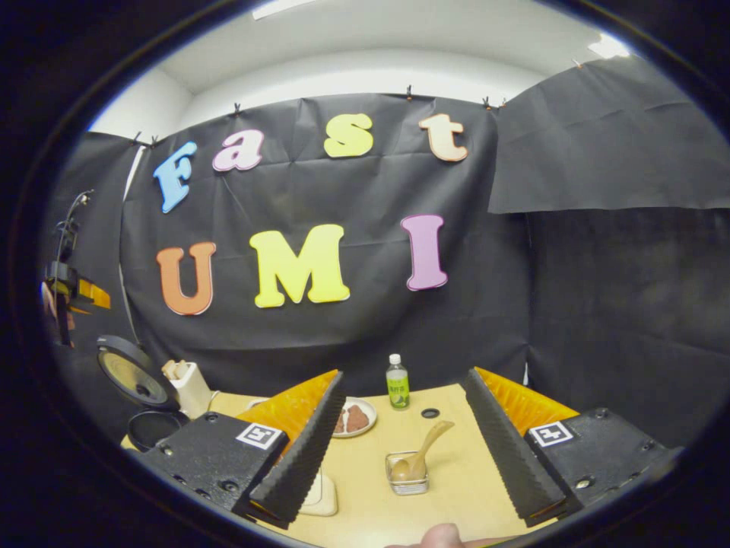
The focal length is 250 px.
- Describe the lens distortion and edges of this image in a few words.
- Fisheye distortion with dark, vignetted edges
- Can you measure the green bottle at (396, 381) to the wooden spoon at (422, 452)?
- Between the green bottle at (396, 381) and the wooden spoon at (422, 452), the distance is 0.288 m.
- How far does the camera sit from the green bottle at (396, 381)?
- From the lens, the green bottle at (396, 381) is about 0.621 m away.
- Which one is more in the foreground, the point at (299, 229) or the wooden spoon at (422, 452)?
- Comparing the point at (299, 229) with the wooden spoon at (422, 452), the nearer to the camera is the wooden spoon at (422, 452).
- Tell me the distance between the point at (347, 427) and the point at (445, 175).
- The point at (445, 175) lies at a distance from the point at (347, 427) of about 1.092 m.
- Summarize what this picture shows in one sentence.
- A fisheye view from a gripper with black and orange jaws shows a light wooden table holding a bottle, a plate of food and a small container with a wooden spoon, in front of a black backdrop with colorful letters reading "Fast UMI".
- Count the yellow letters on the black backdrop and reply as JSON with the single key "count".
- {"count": 2}
